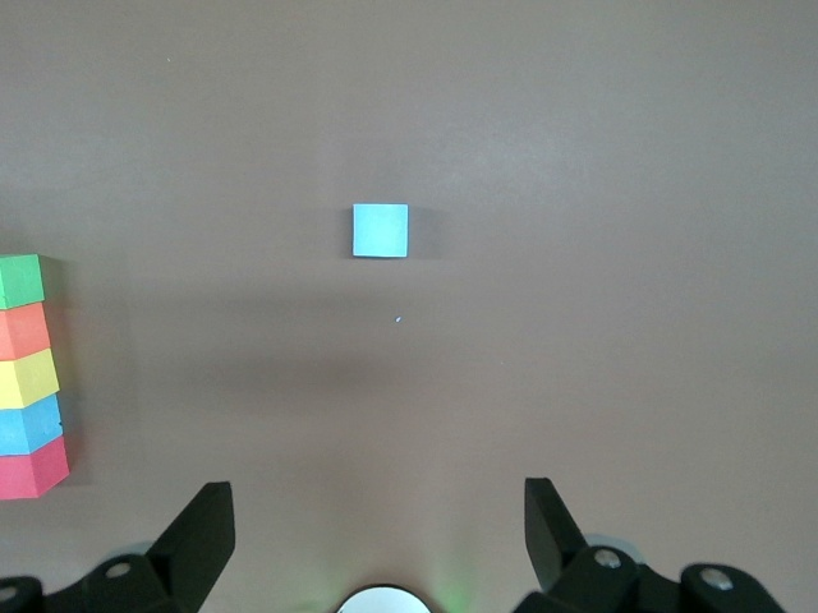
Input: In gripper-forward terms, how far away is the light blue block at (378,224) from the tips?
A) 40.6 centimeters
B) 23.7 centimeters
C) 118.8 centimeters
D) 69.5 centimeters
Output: A) 40.6 centimeters
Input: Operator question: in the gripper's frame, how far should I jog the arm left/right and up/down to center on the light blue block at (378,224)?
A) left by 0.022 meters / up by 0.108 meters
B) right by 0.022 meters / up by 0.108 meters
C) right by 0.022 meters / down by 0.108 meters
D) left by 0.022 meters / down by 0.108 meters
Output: A) left by 0.022 meters / up by 0.108 meters
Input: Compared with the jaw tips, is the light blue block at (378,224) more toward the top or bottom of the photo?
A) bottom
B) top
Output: B) top
